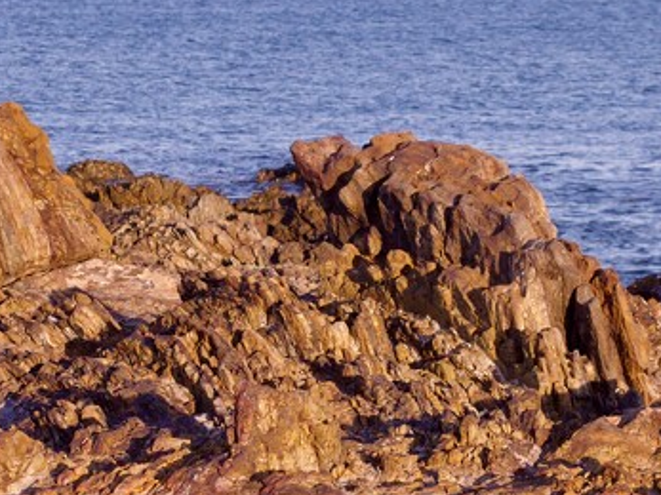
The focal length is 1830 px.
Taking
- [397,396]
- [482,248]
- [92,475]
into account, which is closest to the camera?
[92,475]

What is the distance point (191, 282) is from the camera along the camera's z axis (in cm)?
2813

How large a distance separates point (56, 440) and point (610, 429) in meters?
6.11

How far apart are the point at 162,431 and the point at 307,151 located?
1424cm

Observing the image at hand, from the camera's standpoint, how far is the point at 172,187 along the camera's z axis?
3557 centimetres

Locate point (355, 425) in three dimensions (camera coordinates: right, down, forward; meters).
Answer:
(0.30, 2.09, 21.73)

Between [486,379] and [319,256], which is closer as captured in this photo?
[486,379]

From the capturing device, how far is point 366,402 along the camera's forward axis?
2236 centimetres

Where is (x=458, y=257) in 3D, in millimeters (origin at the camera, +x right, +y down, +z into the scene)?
(1973, 167, 28346)

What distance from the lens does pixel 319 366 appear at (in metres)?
23.8

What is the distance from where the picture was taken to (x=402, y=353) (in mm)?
24618

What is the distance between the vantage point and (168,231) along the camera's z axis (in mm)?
30514

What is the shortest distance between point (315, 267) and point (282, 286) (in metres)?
3.16

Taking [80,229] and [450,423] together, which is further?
[80,229]

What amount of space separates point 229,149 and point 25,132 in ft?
161

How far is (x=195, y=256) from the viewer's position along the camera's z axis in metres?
30.1

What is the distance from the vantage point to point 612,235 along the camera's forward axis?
57.9 meters

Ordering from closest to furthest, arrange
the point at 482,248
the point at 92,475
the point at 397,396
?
1. the point at 92,475
2. the point at 397,396
3. the point at 482,248

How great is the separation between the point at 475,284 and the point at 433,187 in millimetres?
4227

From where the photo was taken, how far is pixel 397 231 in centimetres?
3015

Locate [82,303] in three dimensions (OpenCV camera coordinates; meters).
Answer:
(-3.40, 0.76, 26.04)

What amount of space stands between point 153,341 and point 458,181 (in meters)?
7.62

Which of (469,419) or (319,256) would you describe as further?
(319,256)
